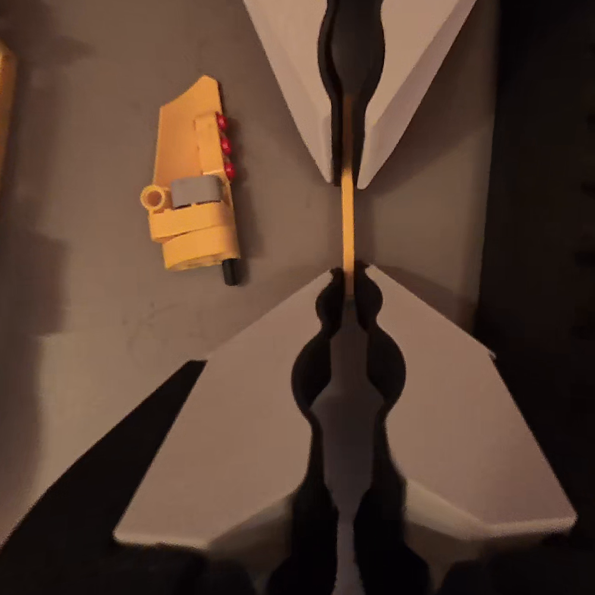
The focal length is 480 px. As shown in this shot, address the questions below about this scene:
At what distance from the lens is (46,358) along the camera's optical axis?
0.160m

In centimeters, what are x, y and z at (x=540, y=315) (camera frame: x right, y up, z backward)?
(7.2, -0.6, -13.1)

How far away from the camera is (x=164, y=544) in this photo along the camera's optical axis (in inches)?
2.56

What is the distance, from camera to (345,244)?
0.479 ft

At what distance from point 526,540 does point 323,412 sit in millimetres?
94

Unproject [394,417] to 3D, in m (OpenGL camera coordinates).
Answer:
(0.018, -0.021, -0.080)

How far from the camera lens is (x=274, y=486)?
7.0cm

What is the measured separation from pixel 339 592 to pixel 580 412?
91mm

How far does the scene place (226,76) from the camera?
16.6 centimetres

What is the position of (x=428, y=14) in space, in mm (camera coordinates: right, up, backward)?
(32, 66, -112)

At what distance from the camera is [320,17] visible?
0.117 metres

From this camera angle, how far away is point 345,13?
0.166 metres

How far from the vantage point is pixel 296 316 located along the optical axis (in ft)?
0.359

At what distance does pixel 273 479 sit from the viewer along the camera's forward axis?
0.235ft
